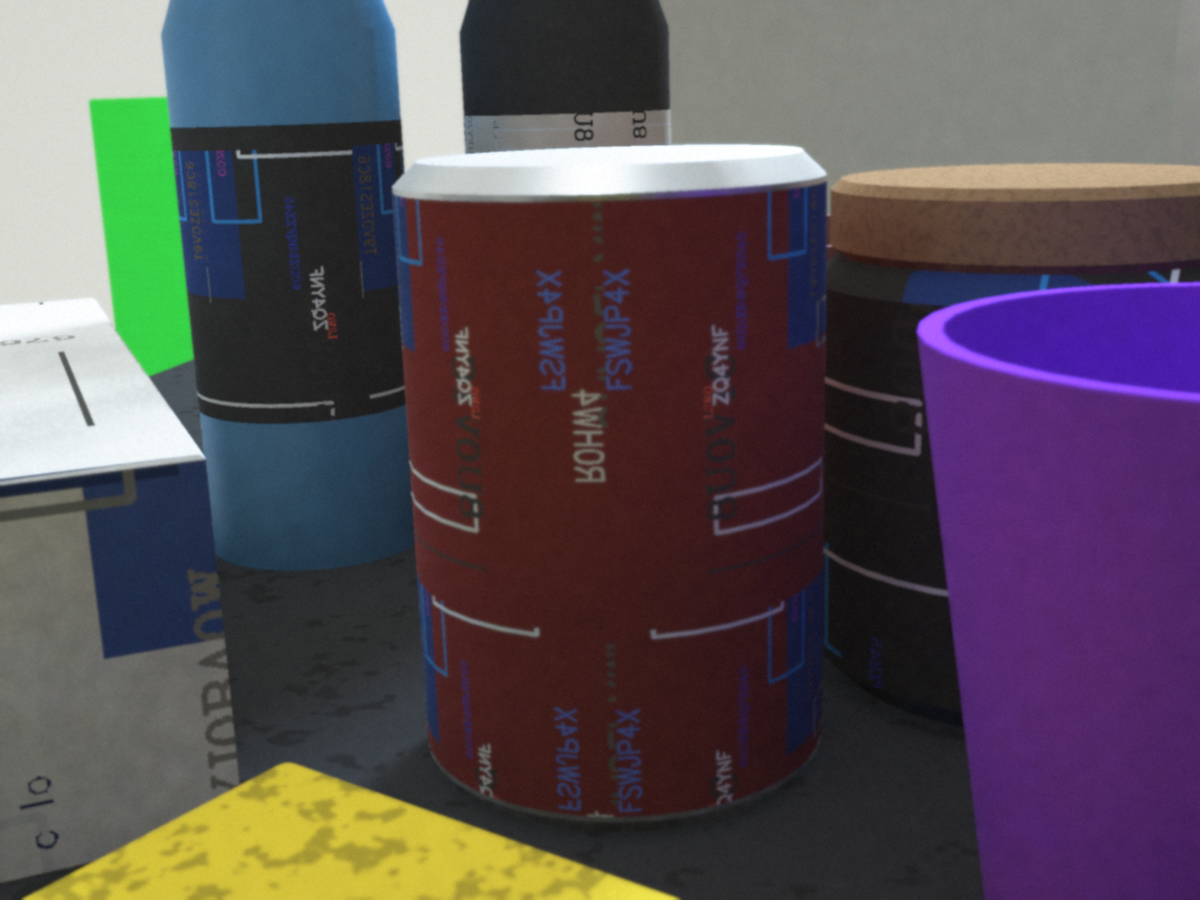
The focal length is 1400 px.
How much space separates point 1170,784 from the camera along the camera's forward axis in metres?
0.146

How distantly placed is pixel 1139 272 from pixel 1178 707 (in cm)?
12.0

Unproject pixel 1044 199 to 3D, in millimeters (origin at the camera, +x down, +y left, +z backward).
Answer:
(-43, -76, -239)

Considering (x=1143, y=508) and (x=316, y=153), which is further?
(x=316, y=153)

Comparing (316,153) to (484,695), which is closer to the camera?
(484,695)

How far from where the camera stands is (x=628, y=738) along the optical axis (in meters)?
0.227

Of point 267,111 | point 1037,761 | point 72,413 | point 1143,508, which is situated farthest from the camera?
point 267,111

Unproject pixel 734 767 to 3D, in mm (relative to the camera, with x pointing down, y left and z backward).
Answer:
(53, -22, -233)

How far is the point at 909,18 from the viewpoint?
4.267 metres

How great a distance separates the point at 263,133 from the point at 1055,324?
0.215 meters

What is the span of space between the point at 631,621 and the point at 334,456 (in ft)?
0.539

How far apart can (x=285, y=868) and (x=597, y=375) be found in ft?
0.284

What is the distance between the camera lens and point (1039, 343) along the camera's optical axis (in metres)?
0.198

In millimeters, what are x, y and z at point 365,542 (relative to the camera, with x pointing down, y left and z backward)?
(25, 63, -375)

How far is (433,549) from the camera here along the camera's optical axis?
23.8 centimetres

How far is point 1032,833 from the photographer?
0.539ft

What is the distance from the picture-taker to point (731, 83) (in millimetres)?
4882

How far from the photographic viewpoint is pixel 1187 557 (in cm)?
13.7

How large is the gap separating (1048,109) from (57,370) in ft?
13.219

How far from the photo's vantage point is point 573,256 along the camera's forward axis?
20.8 cm

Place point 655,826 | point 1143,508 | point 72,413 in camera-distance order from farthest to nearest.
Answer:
point 72,413
point 655,826
point 1143,508

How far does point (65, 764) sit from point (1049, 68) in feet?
13.471

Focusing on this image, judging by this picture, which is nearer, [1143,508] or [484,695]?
[1143,508]
